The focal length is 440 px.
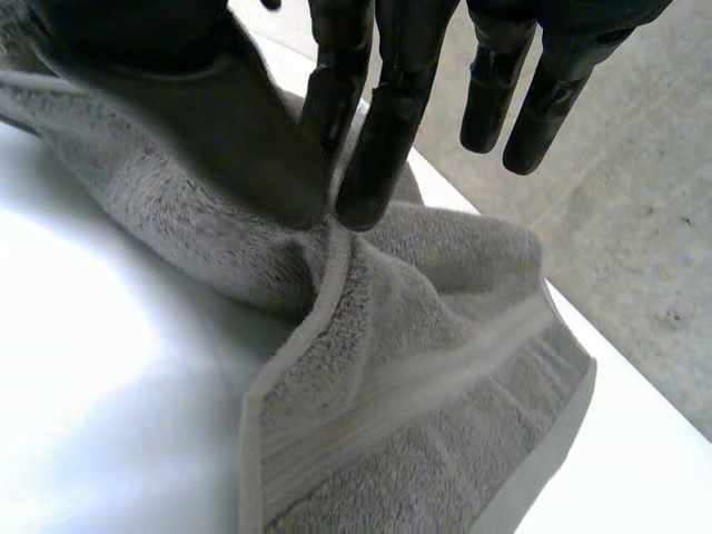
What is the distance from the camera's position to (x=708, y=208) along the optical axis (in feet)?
1.674

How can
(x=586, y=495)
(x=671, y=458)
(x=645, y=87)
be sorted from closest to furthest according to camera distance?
(x=586, y=495) → (x=671, y=458) → (x=645, y=87)

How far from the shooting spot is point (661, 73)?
1.789 ft

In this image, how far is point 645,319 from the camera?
0.550 m

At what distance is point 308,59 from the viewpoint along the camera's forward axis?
0.887 m

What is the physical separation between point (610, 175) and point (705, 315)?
0.674 feet

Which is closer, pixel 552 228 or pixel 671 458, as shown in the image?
pixel 671 458

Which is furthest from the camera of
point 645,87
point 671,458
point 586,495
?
point 645,87

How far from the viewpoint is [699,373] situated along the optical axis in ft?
1.681

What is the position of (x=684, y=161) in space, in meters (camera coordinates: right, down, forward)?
(0.404, -0.123, 0.526)

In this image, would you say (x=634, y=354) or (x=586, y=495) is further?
(x=634, y=354)

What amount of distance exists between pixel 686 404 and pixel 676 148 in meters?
0.310

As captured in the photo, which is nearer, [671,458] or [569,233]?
[671,458]

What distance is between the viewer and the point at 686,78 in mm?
527

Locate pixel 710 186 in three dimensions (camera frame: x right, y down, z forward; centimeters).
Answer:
(42.0, -9.1, 50.9)

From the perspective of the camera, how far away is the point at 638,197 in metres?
0.559

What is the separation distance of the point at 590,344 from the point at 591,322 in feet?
0.237

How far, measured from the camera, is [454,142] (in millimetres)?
746

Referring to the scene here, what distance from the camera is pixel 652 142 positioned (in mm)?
550

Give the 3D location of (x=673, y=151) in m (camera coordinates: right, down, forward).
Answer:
(0.396, -0.137, 0.534)

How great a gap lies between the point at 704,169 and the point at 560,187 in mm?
163

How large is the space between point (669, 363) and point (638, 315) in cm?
6.5

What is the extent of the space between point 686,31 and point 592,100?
0.118 m
